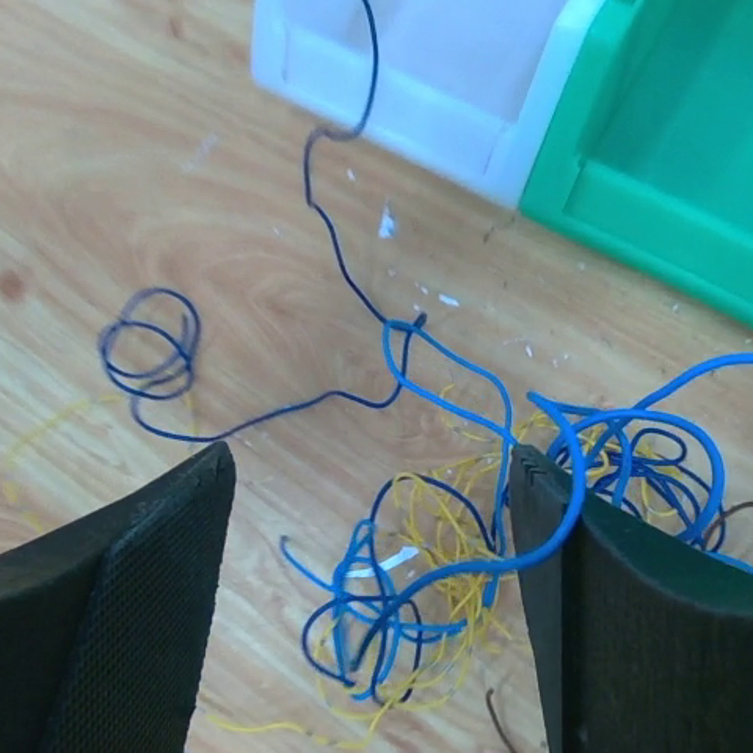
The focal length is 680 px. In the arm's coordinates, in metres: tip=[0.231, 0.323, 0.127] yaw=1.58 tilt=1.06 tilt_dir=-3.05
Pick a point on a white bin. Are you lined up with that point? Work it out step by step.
White bin: pixel (477, 55)
Where the gripper would land if it went straight down: (426, 479)
Offset right in the image ≈ 0.023 m
Offset up in the image ≈ 0.181 m
Image right, in the arm's axes = (cos(yaw), sin(yaw)) = (cos(1.58), sin(1.58)) = (-0.009, 1.000)
Image up, in the arm's axes = (-sin(yaw), cos(yaw)) = (-1.000, -0.009)
Move = offset right × image right + offset up × image up = 0.023 × (-0.009, 1.000) + 0.181 × (-1.000, -0.009) = (-0.181, 0.021) m
Goal = tip + move = (0.231, 0.323) + (-0.181, 0.021) = (0.050, 0.344) m
Distance to move = √((-0.181)² + 0.021²) = 0.182 m
Lined up (within 0.02 m)? 0.182 ≥ 0.02, so no
